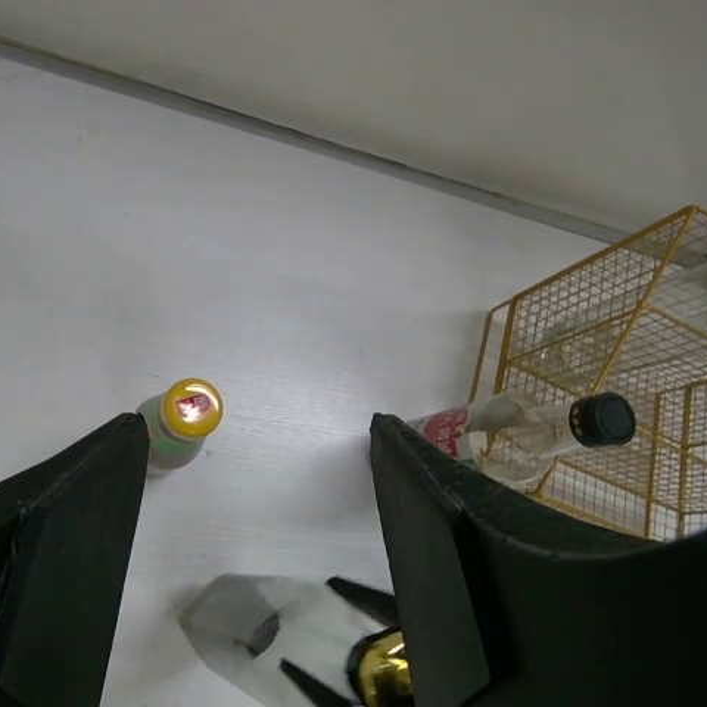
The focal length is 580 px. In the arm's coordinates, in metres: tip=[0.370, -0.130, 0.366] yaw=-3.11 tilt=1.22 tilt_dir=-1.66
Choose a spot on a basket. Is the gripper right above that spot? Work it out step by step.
Basket: at (589, 330)
Going straight down, the gripper lands at: (133, 507)
Error right in the picture ≈ 0.366 m
Error up in the picture ≈ 0.148 m
Picture right, in the arm's axes = (cos(yaw), sin(yaw)) = (cos(-3.11), sin(-3.11)) = (-1.000, -0.032)
Picture up, in the arm's axes = (-sin(yaw), cos(yaw)) = (0.032, -1.000)
Move = error right × picture right + error up × picture up = 0.366 × (-1.000, -0.032) + 0.148 × (0.032, -1.000) = (-0.361, -0.160) m
Target = tip + move = (0.370, -0.130) + (-0.361, -0.160) = (0.009, -0.290) m
Distance to move = √((-0.361)² + (-0.160)²) = 0.395 m
Lined up (within 0.02 m)? 0.395 ≥ 0.02, so no
